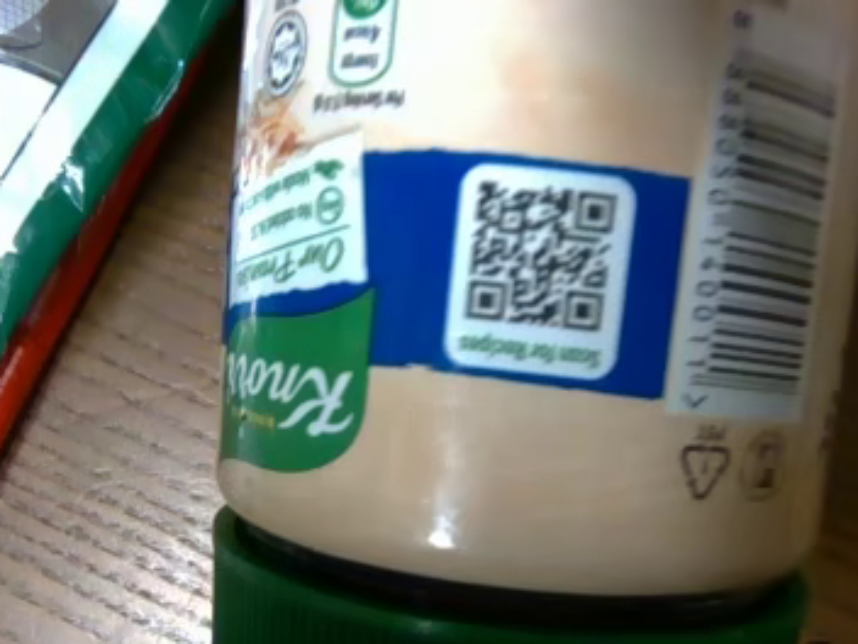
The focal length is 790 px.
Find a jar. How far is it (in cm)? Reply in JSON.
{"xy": [549, 198], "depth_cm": 5.7}
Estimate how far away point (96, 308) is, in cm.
12.8
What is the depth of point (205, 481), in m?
0.131
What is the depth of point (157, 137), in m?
0.115
